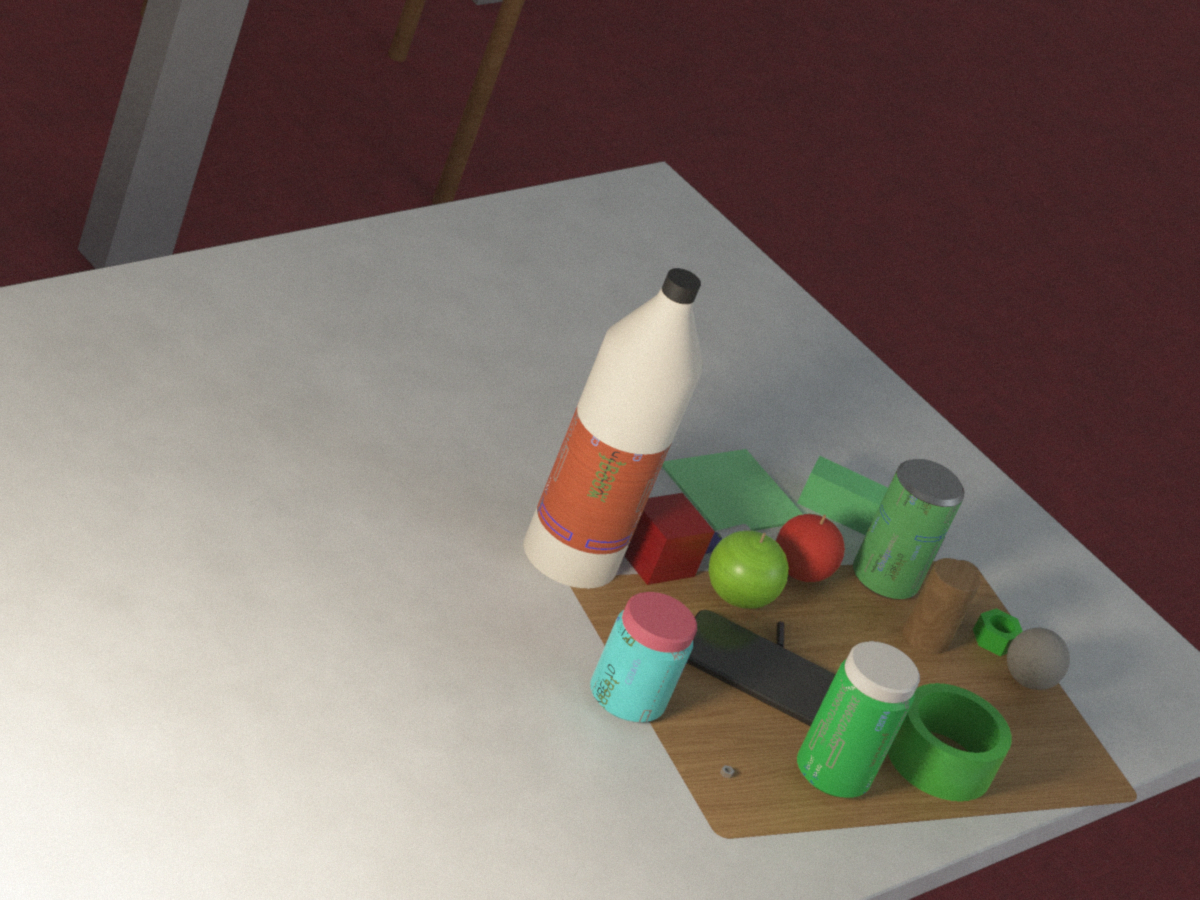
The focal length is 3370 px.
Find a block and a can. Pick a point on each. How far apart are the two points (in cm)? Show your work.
Block: pixel (842, 495), depth ≈ 316.8 cm
Can: pixel (908, 529), depth ≈ 306.2 cm
Difference across the image ≈ 6.0 cm
Depth difference = 316.8 - 306.2 = 10.6 cm
Distance = √(difference across the image² + depth difference²) = √(6.0² + 10.6²) = 12.2 cm
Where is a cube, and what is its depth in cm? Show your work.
Position in the image: (668, 540)
Edge pixels: (636, 526), (703, 556)
Apparent size = √((703 - 636)² + (556 - 526)²) = 73 px
Actual size ≈ 6.8 cm
Distance from the camera = focal length · actual size / apparent size = 3370 · 6.8 / 73 = 313.9 cm
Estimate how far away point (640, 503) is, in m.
2.94
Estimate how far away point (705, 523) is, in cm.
301.8
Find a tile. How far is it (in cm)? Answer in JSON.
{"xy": [732, 490], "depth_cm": 316.3}
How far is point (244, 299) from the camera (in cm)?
315.8
